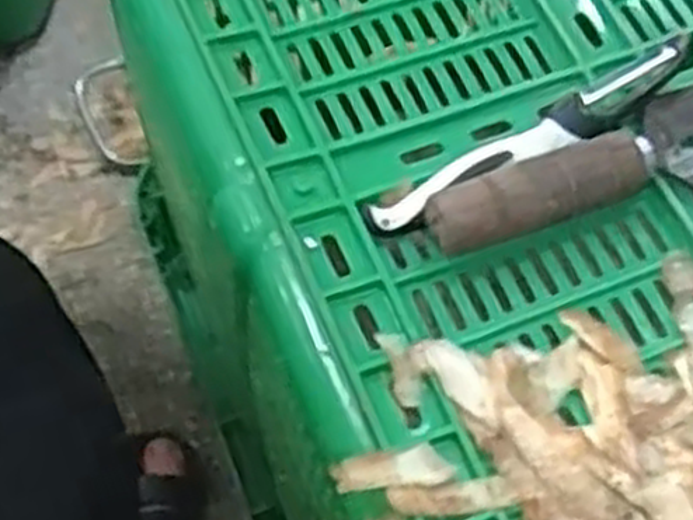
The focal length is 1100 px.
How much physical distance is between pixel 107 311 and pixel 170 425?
10.0cm

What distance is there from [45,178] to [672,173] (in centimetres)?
61.0

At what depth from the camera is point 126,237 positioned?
0.897 m

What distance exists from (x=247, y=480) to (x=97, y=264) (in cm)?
21.5

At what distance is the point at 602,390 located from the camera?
0.432 meters

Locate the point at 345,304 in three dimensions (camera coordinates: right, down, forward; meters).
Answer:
(0.000, 0.019, 0.458)

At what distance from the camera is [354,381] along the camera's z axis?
0.442m

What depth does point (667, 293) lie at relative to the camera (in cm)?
45.8

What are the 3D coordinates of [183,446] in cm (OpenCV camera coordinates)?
(-11.7, 13.7, 81.7)

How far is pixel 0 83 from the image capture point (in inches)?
39.08

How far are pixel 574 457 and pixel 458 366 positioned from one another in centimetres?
5.9

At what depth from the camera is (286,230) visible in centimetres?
48.3

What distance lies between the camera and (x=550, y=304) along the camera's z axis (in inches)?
18.17

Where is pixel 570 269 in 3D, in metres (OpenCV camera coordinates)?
(0.097, 0.004, 0.469)

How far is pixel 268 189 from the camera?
0.495 meters

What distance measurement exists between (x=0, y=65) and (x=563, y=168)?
0.667 meters

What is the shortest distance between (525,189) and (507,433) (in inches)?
4.13

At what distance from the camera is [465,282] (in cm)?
47.9
